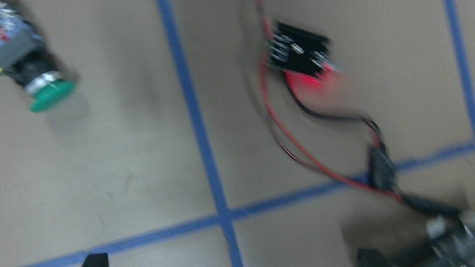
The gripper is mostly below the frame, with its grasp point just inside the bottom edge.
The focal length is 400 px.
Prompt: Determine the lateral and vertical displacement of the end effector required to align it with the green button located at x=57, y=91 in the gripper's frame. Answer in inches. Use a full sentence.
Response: To center the green button located at x=57, y=91 on the tool axis, the gripper moves 4.6 inches left and 2.3 inches up.

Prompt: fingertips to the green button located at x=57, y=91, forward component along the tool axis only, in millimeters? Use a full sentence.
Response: The along-axis distance from the fingertips to the green button located at x=57, y=91 works out to 146 millimeters.

